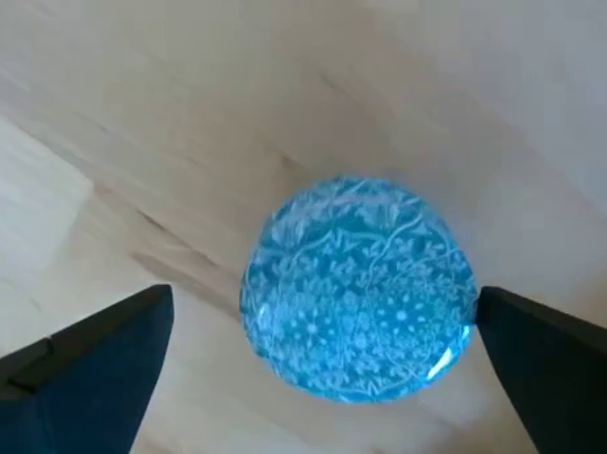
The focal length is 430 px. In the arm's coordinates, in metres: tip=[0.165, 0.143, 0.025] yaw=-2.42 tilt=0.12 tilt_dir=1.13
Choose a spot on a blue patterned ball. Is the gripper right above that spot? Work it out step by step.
Blue patterned ball: pixel (360, 288)
Where the gripper would land: (331, 305)
Error right in the picture: about 0.007 m
Error up in the picture: about 0.008 m
Picture right, in the arm's axes = (cos(yaw), sin(yaw)) = (cos(-2.42), sin(-2.42)) = (-0.751, -0.661)
Picture up, in the arm's axes = (-sin(yaw), cos(yaw)) = (0.661, -0.751)
Move = error right * picture right + error up * picture up = 0.007 * (-0.751, -0.661) + 0.008 * (0.661, -0.751) = (0.000, -0.011) m
New position = tip + move = (0.165, 0.143) + (0.000, -0.011) = (0.165, 0.132) m
Distance to move = sqrt(0.000^2 + (-0.011)^2) = 0.011 m
Lined up (within 0.02 m)? 0.011 < 0.02, so yes
